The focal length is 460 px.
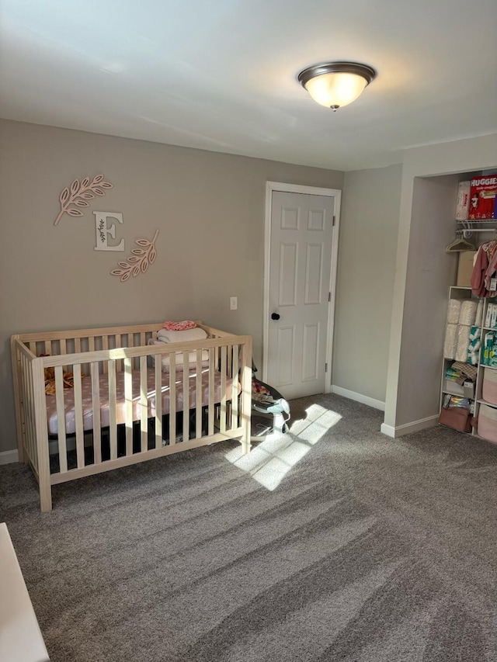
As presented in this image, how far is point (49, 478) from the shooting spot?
2.60 meters

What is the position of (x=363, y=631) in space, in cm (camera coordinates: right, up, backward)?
(46, -120, -186)

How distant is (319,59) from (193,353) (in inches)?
86.1

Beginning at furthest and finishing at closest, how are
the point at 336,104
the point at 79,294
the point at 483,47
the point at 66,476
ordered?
1. the point at 79,294
2. the point at 66,476
3. the point at 336,104
4. the point at 483,47

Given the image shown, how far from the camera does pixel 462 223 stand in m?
3.77

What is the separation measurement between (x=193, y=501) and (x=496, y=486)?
1.95 m

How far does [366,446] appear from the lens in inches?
141

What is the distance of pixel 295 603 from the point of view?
1.99m

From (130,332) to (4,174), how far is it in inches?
51.7

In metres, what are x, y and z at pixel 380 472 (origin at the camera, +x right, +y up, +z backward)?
(0.90, -0.96, -3.17)

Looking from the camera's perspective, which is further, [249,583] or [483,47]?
[249,583]

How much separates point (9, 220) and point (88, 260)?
55 cm

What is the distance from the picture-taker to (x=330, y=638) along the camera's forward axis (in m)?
1.82

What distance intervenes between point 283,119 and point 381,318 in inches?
86.8

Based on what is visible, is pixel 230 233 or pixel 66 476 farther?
pixel 230 233

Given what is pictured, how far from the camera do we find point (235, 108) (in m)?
2.56

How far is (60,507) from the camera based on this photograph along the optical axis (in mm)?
2668

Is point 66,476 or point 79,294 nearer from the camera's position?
point 66,476

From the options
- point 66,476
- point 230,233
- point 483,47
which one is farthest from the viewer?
point 230,233

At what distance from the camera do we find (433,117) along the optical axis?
2.66 metres

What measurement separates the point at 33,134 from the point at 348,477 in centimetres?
303

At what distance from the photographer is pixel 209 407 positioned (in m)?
3.19

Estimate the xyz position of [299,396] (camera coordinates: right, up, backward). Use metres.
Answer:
(0.51, -0.66, -4.68)
